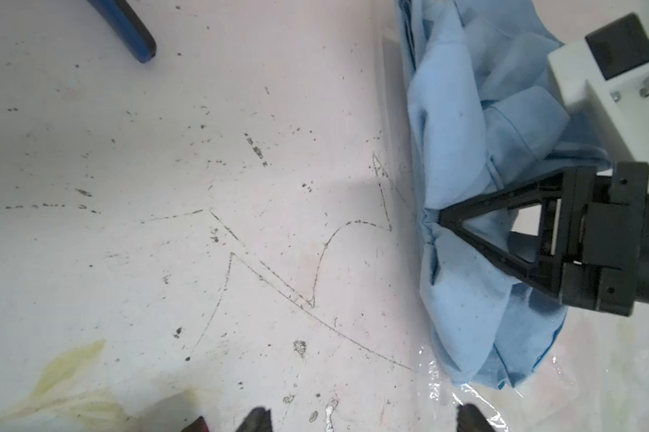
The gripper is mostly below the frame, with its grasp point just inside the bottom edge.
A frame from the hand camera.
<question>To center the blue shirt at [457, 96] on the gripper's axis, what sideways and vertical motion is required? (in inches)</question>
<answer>2 inches to the right, 2 inches up.</answer>
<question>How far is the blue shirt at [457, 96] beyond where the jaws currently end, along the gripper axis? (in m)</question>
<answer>0.14 meters.</answer>
